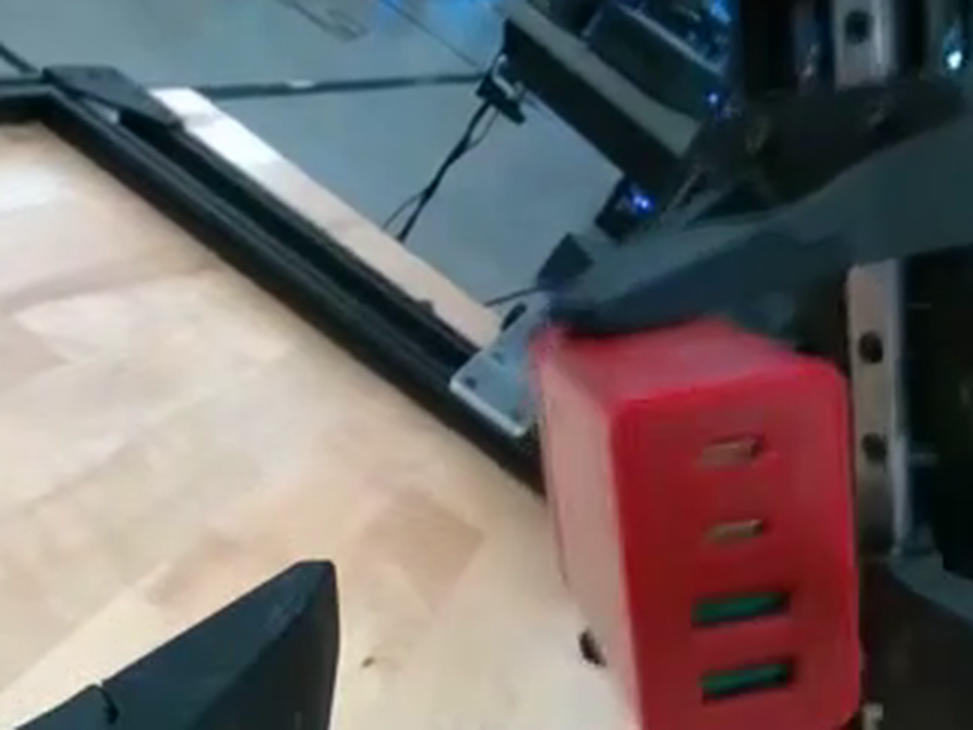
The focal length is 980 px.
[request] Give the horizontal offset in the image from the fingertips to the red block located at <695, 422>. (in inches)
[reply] Maybe 0.4 in right.
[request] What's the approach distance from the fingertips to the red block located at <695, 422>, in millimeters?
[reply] About 6 mm.
